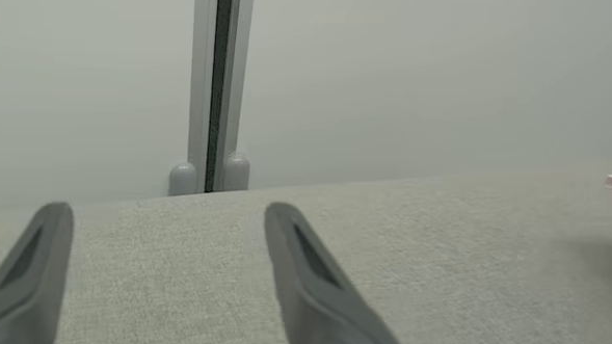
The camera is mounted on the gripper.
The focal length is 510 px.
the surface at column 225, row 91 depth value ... 712 millimetres
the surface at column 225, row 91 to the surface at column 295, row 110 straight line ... 112 millimetres
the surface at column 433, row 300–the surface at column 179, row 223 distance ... 161 millimetres
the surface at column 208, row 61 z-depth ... 661 millimetres
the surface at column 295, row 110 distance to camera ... 767 millimetres
